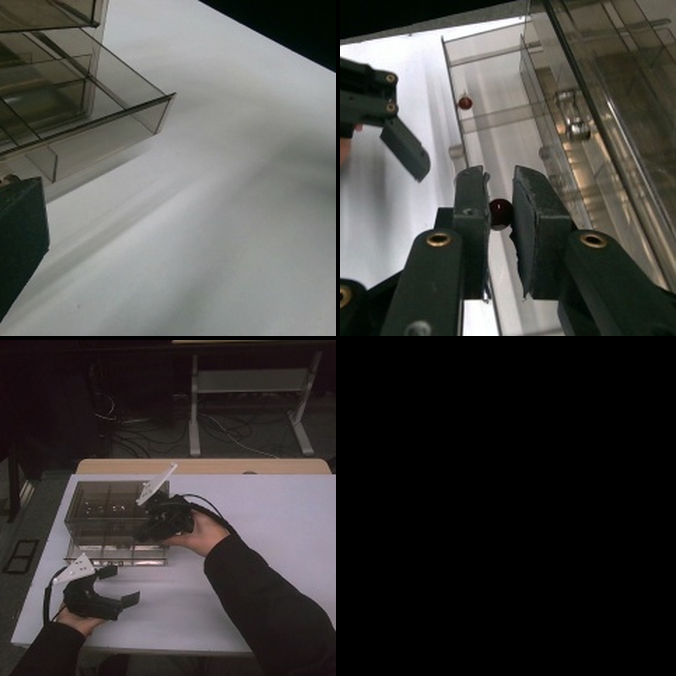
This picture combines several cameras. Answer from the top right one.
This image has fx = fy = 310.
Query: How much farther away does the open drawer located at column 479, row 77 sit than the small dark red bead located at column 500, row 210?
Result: 212 mm
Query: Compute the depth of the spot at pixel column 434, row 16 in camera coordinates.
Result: 1088 mm
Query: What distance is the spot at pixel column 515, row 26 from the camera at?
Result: 250 mm
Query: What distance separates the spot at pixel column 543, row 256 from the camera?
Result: 73 mm
